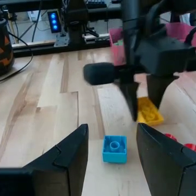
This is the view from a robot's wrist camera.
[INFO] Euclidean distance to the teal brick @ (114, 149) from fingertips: 13.2 centimeters
